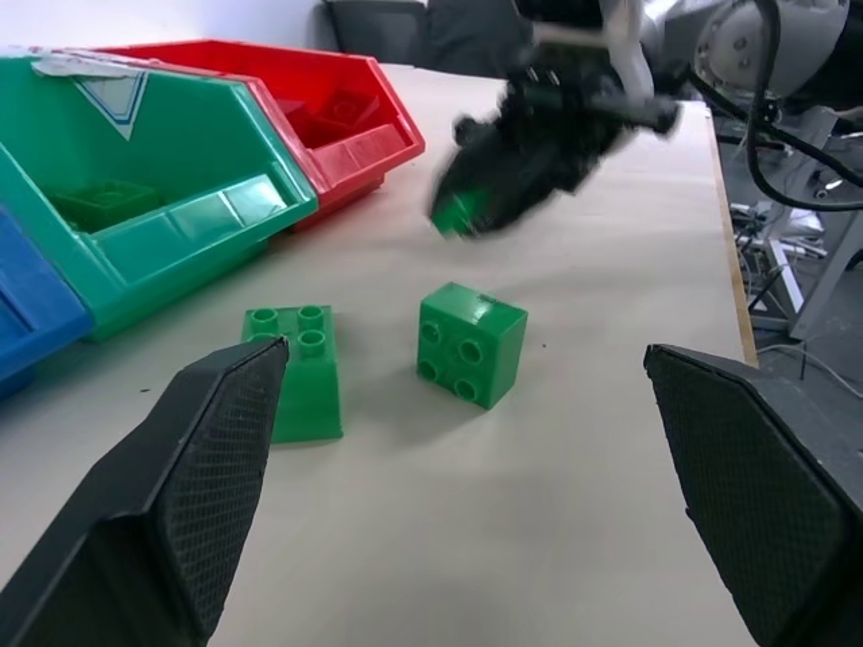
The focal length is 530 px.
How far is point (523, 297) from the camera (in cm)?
24.3
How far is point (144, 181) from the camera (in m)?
0.284
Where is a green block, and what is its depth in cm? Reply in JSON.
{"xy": [472, 333], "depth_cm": 17.3}
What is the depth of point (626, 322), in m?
0.231
